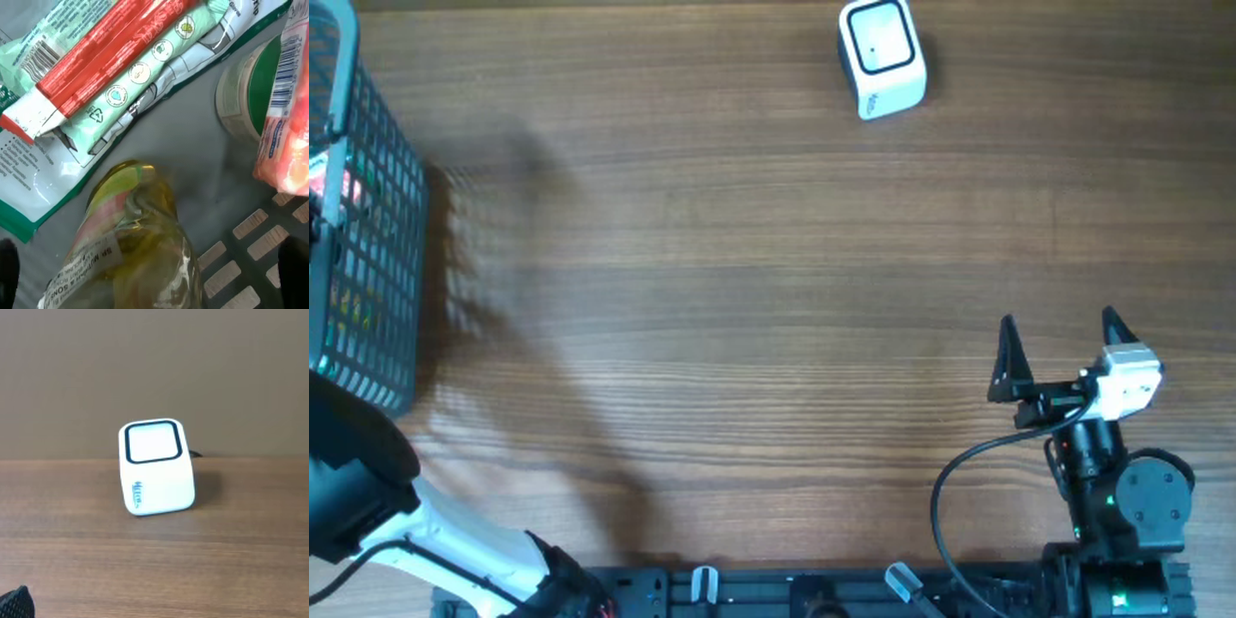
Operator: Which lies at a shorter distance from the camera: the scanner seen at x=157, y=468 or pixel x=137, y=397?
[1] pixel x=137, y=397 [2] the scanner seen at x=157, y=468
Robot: [2] the scanner seen at x=157, y=468
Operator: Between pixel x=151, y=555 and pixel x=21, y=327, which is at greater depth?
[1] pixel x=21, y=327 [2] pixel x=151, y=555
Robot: [1] pixel x=21, y=327
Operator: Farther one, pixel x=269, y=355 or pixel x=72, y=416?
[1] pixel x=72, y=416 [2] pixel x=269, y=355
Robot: [1] pixel x=72, y=416
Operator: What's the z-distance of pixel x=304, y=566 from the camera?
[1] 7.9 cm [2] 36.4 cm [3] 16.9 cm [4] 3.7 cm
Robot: [2] 36.4 cm
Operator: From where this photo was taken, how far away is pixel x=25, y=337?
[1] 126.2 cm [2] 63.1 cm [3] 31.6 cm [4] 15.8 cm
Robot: [2] 63.1 cm
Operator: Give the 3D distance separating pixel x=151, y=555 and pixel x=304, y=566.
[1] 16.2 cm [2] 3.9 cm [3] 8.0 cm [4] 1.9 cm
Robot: [1] 16.2 cm
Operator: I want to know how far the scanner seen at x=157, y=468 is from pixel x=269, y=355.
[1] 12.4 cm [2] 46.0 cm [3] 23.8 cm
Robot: [3] 23.8 cm
